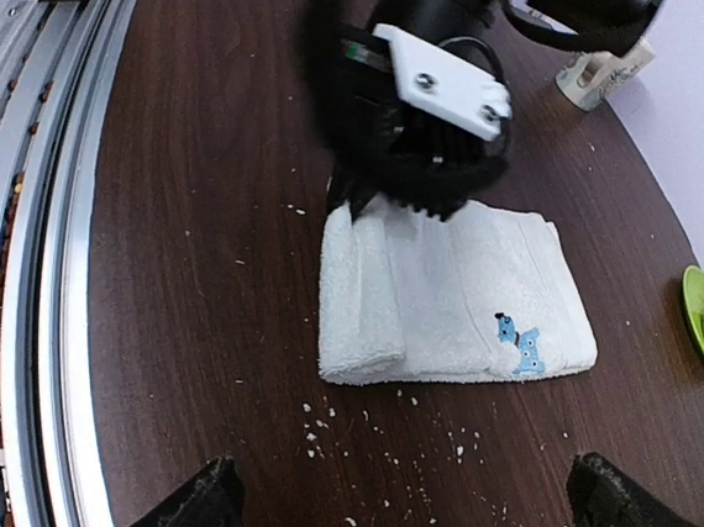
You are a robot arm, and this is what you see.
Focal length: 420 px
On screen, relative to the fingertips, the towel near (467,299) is higher.
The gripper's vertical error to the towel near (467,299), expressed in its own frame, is 3.9 cm down.
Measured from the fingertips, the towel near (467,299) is 17.3 cm away.
